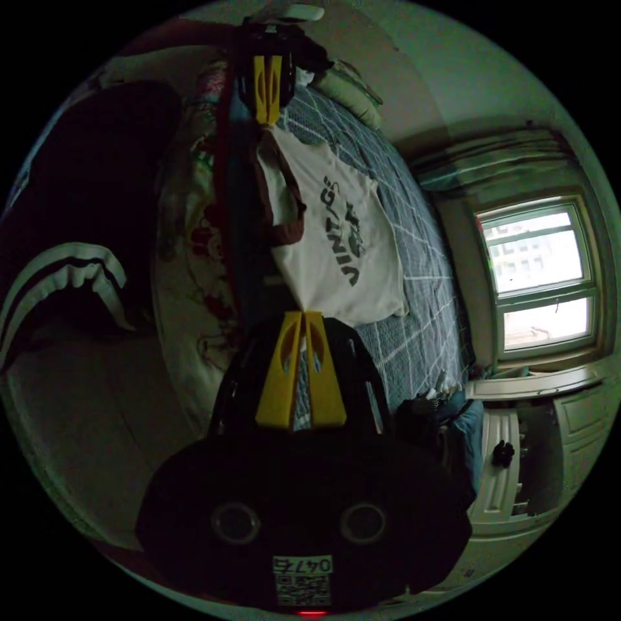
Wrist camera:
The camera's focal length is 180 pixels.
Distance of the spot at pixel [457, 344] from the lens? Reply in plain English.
Depth: 52.7 in.

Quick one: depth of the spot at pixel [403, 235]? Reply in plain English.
That's 24.5 in.

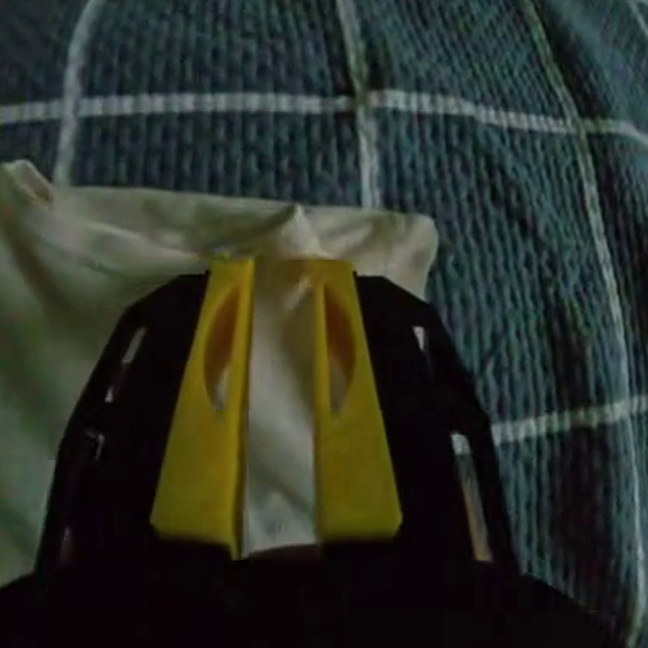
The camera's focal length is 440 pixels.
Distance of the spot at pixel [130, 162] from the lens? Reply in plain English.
Depth: 8.5 in.

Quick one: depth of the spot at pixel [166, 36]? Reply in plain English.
That's 9.0 in.

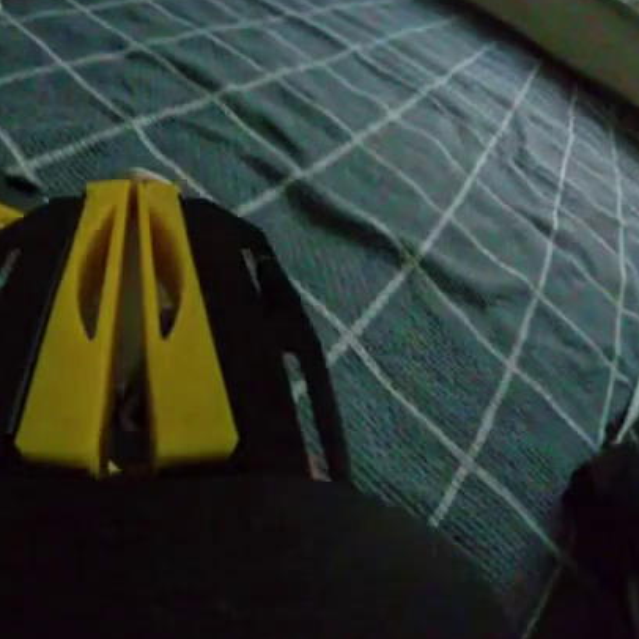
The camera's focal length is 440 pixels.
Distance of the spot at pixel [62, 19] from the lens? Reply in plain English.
Depth: 24.0 in.

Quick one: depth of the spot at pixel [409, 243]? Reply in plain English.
That's 25.6 in.

